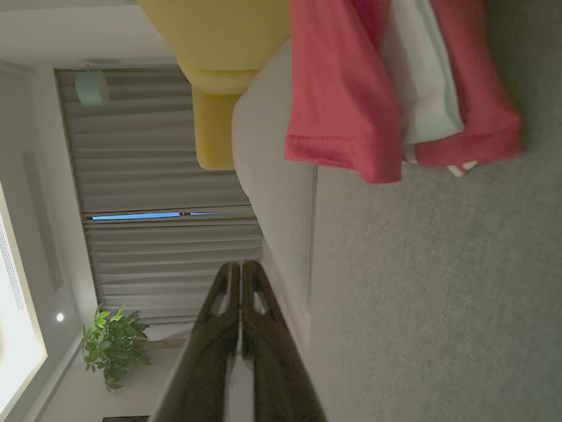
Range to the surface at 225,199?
About 373.7 centimeters from the camera.

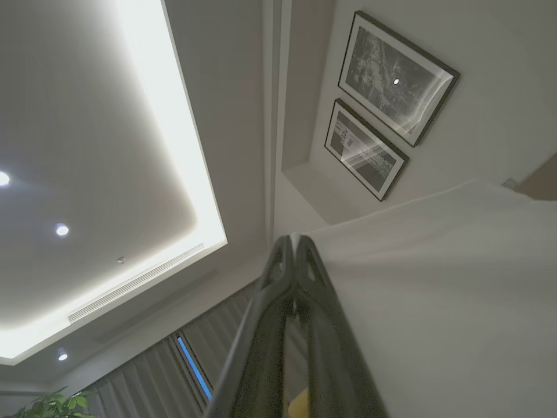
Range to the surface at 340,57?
About 164.0 centimeters from the camera.

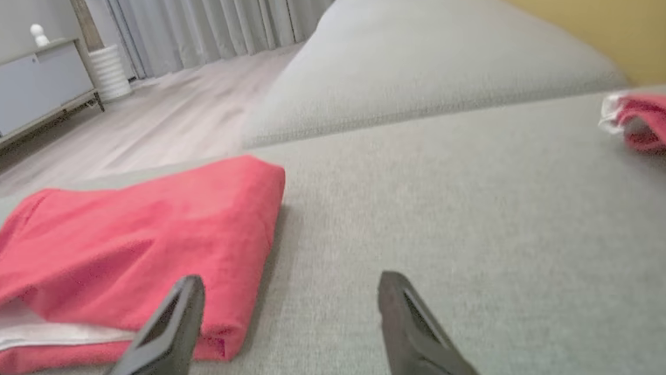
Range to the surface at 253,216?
About 24.1 centimeters from the camera.

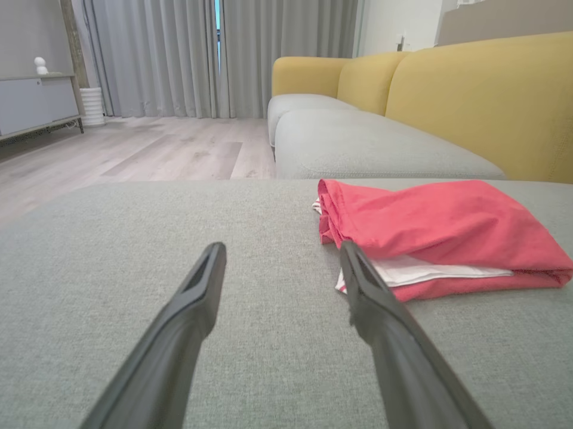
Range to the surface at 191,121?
About 328.5 centimeters from the camera.

